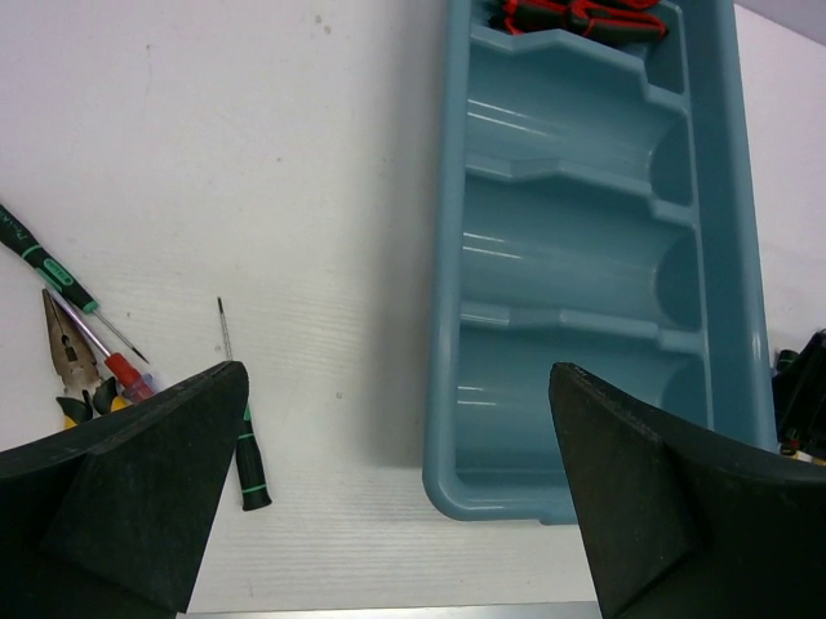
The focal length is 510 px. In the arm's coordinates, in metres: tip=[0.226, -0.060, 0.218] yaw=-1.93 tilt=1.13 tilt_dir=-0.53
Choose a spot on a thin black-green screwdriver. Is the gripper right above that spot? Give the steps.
Thin black-green screwdriver: at (16, 235)
Going straight down, the gripper lands at: (301, 402)
Gap right in the picture ~ -0.180 m
Gap up in the picture ~ 0.099 m
Picture right, in the arm's axes = (cos(yaw), sin(yaw)) = (cos(-1.93), sin(-1.93)) = (-0.352, -0.936)
Picture up, in the arm's axes = (-sin(yaw), cos(yaw)) = (0.936, -0.352)
Move = gap right * picture right + gap up * picture up = -0.180 * (-0.352, -0.936) + 0.099 * (0.936, -0.352) = (0.156, 0.134) m
Target = tip + move = (0.226, -0.060) + (0.156, 0.134) = (0.382, 0.074) m
Length of the move = sqrt(0.156**2 + 0.134**2) = 0.206 m
Lined up (within 0.02 m)? 0.206 >= 0.02, so no
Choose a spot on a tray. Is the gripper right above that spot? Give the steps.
Tray: at (598, 235)
Going straight down, the gripper lands at: (301, 402)
Gap right in the picture ~ 0.254 m
Gap up in the picture ~ 0.151 m
Picture right, in the arm's axes = (cos(yaw), sin(yaw)) = (cos(-1.93), sin(-1.93)) = (-0.352, -0.936)
Picture up, in the arm's axes = (-sin(yaw), cos(yaw)) = (0.936, -0.352)
Move = gap right * picture right + gap up * picture up = 0.254 * (-0.352, -0.936) + 0.151 * (0.936, -0.352) = (0.052, -0.291) m
Target = tip + move = (0.226, -0.060) + (0.052, -0.291) = (0.278, -0.351) m
Length of the move = sqrt(0.052**2 + (-0.291)**2) = 0.296 m
Lined up (within 0.02 m)? 0.296 >= 0.02, so no
